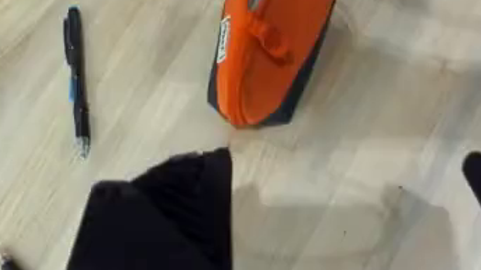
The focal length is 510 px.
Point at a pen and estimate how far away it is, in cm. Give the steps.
Pixel: (73, 39)
Edges: (70, 7), (83, 156)
Size in the image = sqrt((83 - 70)^2 + (156 - 7)^2) = 150 px
Physical size: about 14.2 cm
Depth = focal length * physical size / size in the image = 510 * 14.2 / 150 = 48.3 cm
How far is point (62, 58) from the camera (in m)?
0.478
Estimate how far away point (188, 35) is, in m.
0.470
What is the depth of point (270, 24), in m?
0.365
